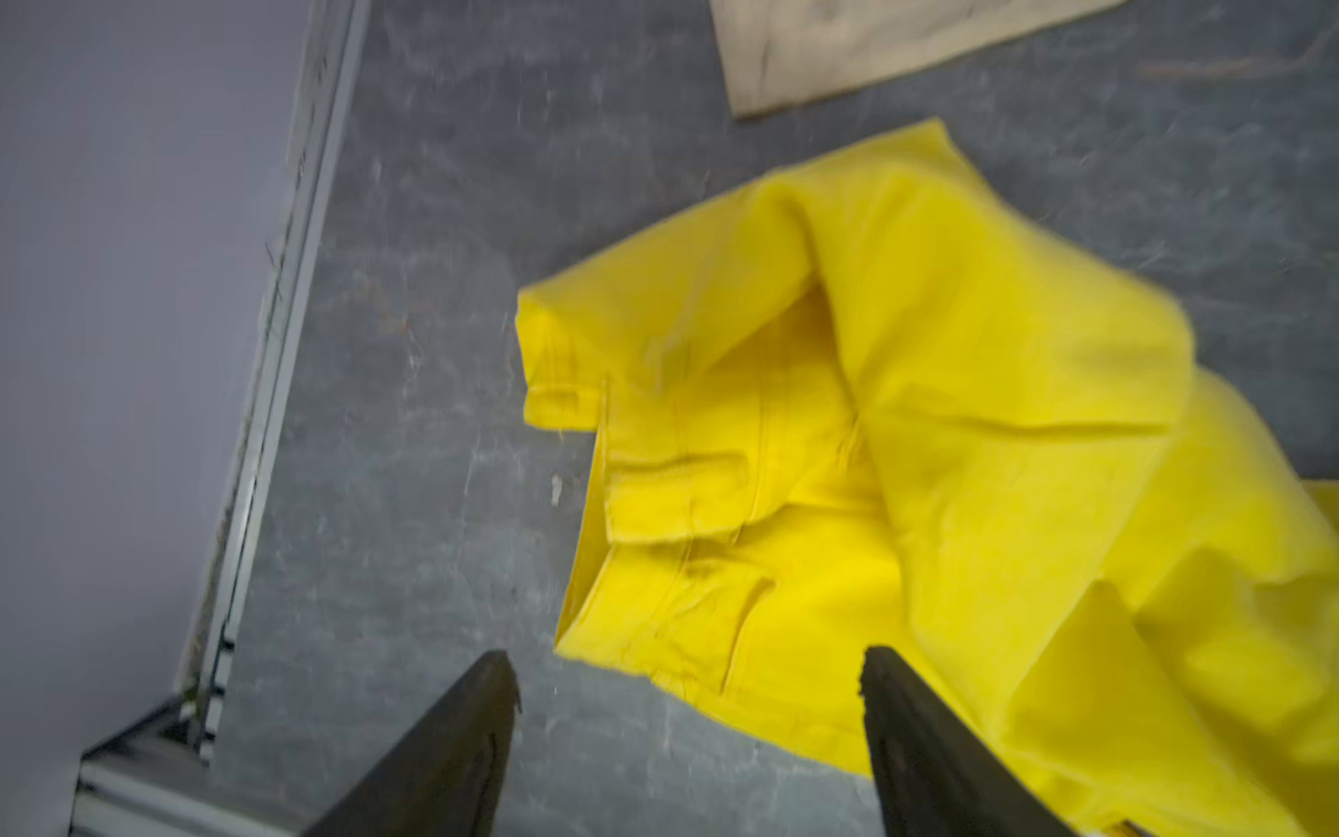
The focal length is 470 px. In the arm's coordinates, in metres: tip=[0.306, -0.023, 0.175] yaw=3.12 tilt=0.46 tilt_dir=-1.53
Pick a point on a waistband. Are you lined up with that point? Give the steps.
Waistband: pixel (652, 492)
Going straight down, the gripper lands at: (681, 548)
Offset right in the picture ~ -0.010 m
Offset up in the picture ~ 0.022 m
Picture right, in the arm's axes = (cos(yaw), sin(yaw)) = (cos(3.12), sin(3.12)) = (-1.000, 0.022)
Picture up, in the arm's axes = (-sin(yaw), cos(yaw)) = (-0.022, -1.000)
Move = offset right * picture right + offset up * picture up = -0.010 * (-1.000, 0.022) + 0.022 * (-0.022, -1.000) = (0.010, -0.022) m
Target = tip + move = (0.306, -0.023) + (0.010, -0.022) = (0.316, -0.045) m
Length of the move = sqrt(0.010**2 + (-0.022)**2) = 0.024 m
Lined up (within 0.02 m)? 0.024 >= 0.02, so no
